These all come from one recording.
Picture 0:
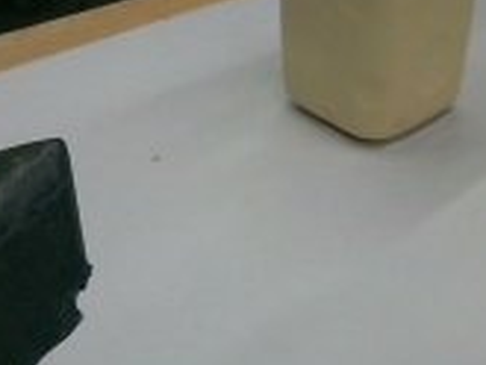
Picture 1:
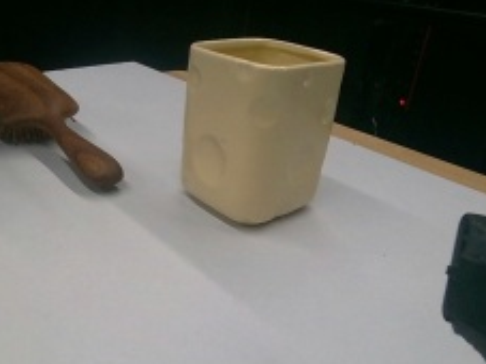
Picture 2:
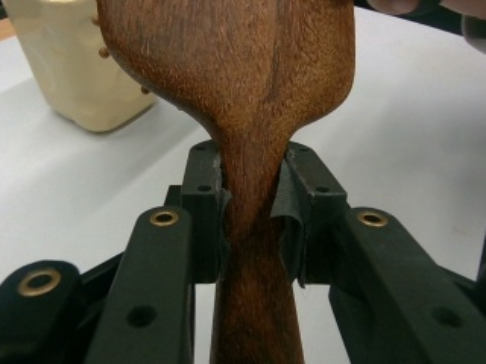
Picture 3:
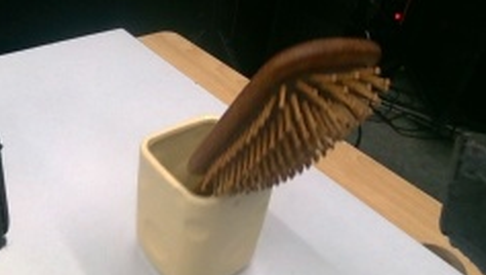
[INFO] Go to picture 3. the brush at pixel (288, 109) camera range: 21.9 cm.
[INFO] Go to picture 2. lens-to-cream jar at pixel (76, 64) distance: 22.0 cm.
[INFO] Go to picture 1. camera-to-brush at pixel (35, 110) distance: 38.3 cm.
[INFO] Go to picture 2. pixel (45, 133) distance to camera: 27.1 cm.
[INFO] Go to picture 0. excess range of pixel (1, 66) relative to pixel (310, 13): 15.5 cm.
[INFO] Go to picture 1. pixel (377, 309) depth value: 26.2 cm.
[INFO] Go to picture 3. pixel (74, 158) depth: 45.2 cm.
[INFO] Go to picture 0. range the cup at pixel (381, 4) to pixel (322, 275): 12.4 cm.
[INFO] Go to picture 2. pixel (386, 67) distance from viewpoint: 38.1 cm.
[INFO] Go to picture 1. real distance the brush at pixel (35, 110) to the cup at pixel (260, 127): 21.6 cm.
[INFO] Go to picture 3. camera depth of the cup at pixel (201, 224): 29.7 cm.
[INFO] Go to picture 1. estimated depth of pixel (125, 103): 53.3 cm.
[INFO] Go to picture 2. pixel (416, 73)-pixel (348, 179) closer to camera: Pixel (348, 179).
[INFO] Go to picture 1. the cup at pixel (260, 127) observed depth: 28.2 cm.
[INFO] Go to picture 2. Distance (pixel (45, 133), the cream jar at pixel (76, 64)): 8.5 cm.
